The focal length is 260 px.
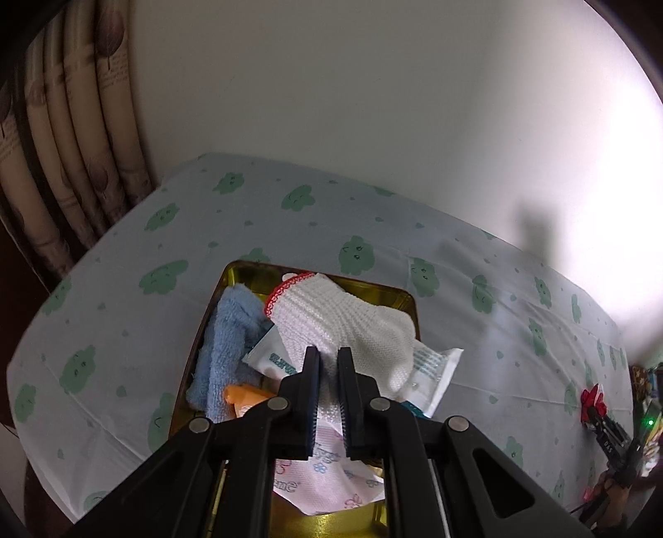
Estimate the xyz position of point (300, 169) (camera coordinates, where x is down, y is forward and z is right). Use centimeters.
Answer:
(-20.8, 42.0, -4.7)

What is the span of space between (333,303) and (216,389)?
0.098 m

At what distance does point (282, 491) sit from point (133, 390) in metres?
0.164

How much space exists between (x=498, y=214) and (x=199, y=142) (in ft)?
2.015

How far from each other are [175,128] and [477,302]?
2.222 ft

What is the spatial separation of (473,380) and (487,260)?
21.7cm

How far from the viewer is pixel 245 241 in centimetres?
30.5

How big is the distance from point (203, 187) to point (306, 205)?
0.180 metres

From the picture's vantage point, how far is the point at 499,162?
296 mm

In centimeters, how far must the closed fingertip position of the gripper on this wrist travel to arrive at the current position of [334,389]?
2.5

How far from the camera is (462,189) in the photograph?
14.11 inches

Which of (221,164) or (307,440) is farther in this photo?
(221,164)

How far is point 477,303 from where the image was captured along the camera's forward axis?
301 mm

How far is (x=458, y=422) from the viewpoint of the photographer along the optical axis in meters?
0.061

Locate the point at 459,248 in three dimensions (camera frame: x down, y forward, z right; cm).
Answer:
(-5.8, 35.8, 20.9)

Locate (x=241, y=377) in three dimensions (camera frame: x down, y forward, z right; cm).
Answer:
(6.3, 16.2, -5.9)

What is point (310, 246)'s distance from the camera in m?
0.315

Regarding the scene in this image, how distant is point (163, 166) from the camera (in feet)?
1.704

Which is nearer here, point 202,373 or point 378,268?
point 202,373

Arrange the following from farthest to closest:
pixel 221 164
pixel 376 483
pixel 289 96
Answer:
pixel 221 164
pixel 289 96
pixel 376 483

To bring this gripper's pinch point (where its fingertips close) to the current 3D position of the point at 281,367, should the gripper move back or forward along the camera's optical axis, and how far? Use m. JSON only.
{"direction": "forward", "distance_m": 0.033}

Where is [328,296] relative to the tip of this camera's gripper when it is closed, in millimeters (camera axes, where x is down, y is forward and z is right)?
(-29, 6, 1)

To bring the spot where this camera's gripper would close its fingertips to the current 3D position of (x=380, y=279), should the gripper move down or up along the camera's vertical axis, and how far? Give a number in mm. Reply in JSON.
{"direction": "up", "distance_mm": 42}

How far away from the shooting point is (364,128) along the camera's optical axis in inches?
13.44

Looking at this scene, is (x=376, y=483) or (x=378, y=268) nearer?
(x=376, y=483)

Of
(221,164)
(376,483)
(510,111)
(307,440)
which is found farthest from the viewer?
(221,164)

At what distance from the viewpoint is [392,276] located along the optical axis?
0.306 meters
